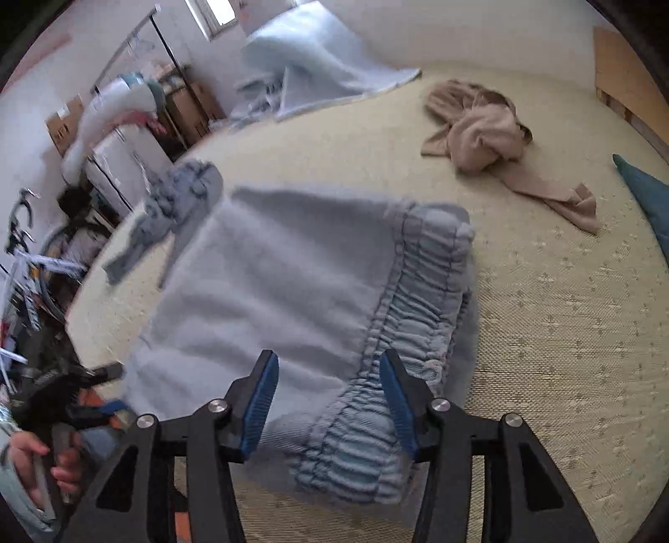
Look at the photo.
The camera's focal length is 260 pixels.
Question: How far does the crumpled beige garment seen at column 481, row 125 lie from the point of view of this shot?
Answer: approx. 24.7 cm

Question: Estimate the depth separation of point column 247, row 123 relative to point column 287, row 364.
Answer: approx. 64.2 cm

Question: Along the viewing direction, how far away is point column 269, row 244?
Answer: approx. 22.3 cm

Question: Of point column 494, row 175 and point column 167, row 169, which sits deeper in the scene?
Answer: point column 167, row 169

